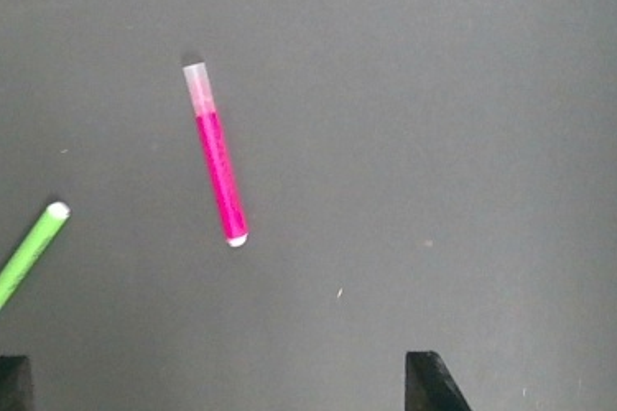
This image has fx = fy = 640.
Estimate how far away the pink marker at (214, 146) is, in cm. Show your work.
Physical size ≈ 13.2 cm
Edges: (194, 65), (240, 245)
Apparent size = √((240 − 194)² + (245 − 65)²) = 186 px
Depth = focal length × physical size / apparent size = 640 × 13.2 / 186 = 45.4 cm
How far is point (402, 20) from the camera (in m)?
0.43
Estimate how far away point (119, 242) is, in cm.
47.9
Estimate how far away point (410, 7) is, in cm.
42.6
